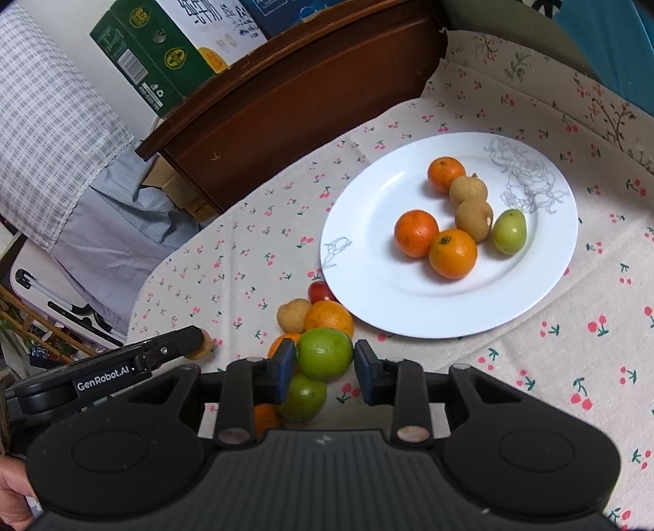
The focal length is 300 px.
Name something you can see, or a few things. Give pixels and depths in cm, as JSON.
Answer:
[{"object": "green lime-like fruit", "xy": [323, 353], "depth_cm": 14.0}, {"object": "white plate", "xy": [367, 294], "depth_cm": 20.5}]

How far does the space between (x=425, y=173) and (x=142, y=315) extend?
0.417 m

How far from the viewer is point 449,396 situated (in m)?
0.084

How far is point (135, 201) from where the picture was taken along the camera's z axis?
0.551 meters

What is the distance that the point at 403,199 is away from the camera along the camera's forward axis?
251 millimetres

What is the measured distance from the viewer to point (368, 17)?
0.268 m

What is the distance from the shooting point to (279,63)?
1.033ft

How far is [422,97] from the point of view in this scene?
0.336 meters

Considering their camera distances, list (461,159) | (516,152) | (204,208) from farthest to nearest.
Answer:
(204,208)
(461,159)
(516,152)

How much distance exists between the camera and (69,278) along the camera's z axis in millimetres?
577

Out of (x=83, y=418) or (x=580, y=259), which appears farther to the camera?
(x=580, y=259)

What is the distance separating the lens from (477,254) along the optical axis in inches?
7.30

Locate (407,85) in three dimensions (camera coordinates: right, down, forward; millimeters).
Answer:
(114, -255, 342)

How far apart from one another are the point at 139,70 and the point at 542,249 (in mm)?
483

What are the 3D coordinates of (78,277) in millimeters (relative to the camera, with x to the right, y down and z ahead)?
(-598, 8, 565)

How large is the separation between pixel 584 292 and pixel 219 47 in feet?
1.602

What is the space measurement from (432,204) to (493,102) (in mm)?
150

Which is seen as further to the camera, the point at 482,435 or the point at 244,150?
the point at 244,150
